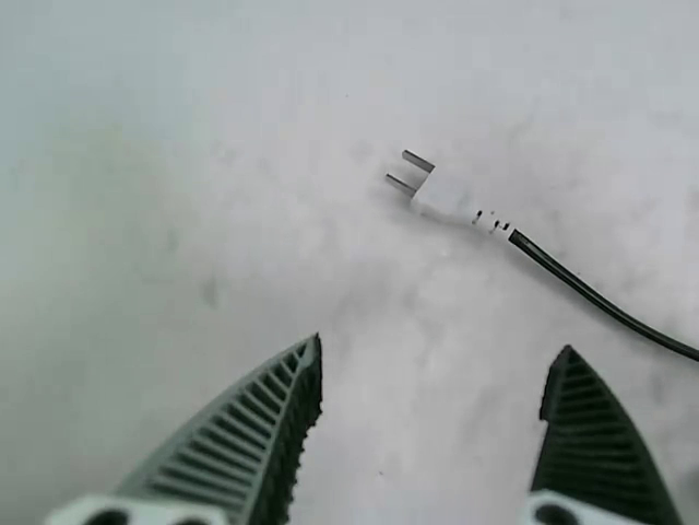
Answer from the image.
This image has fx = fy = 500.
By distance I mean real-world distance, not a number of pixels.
**Question:** How far apart, point to point, are the spot at (416,292) and the spot at (690,450)?
**Answer:** about 3.9 inches

**Question:** How far apart, point to point, are the spot at (47,457) and the spot at (316,105)?
**Answer:** about 6.0 inches

**Question:** How far apart, point to point, are the spot at (421,502) and the spot at (213,327)?
**Answer:** about 3.4 inches

**Question:** Of the spot at (421,502) and the spot at (316,105), which sits deeper in the scene?
**Answer:** the spot at (316,105)

**Question:** I want to know how far the spot at (161,429) is from the camera.
**Answer:** about 6.4 inches

**Question:** Is the spot at (213,327) more than 10 inches from where the picture was taken?
**Answer:** nope

